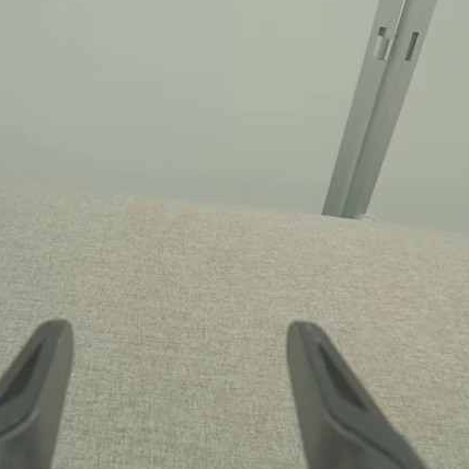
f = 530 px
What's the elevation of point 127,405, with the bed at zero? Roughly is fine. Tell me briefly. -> Point 127,405 is 0 cm above the bed.
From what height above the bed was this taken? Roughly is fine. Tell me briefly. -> The lens's height over the bed is 19 cm.
